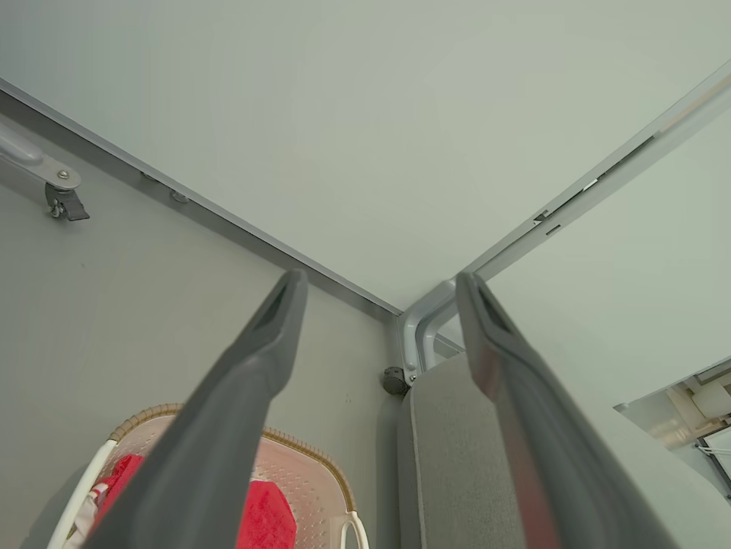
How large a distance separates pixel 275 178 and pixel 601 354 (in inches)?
42.89

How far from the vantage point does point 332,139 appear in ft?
2.151

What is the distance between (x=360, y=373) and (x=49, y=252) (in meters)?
0.607

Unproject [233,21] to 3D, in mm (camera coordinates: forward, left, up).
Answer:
(527, 192, 369)

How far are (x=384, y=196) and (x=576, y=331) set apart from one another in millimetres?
719

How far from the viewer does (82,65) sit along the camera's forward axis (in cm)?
55.3

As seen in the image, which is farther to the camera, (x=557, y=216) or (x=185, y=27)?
(x=557, y=216)

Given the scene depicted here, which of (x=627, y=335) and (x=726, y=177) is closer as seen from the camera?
(x=726, y=177)

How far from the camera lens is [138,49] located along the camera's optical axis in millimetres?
543

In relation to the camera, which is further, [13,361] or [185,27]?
[185,27]

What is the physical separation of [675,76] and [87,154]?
1.066 metres

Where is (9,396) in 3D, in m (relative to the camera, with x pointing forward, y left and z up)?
(0.427, 0.417, -0.144)

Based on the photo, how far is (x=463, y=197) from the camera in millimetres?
748

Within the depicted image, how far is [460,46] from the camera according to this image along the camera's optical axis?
1.851 feet

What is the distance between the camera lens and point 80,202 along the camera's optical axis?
0.574 meters

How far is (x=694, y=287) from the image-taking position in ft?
3.137

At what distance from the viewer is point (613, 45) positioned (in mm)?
566

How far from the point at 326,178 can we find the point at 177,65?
0.296 meters

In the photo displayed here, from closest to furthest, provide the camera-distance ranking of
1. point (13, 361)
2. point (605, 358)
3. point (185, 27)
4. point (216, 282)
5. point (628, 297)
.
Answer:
point (13, 361) < point (185, 27) < point (216, 282) < point (628, 297) < point (605, 358)

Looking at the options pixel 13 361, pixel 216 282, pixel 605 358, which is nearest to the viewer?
pixel 13 361

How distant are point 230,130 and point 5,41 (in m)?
0.346

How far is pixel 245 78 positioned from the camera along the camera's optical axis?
1.903ft

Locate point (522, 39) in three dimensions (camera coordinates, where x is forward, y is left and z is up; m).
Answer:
(0.559, -0.246, 0.367)
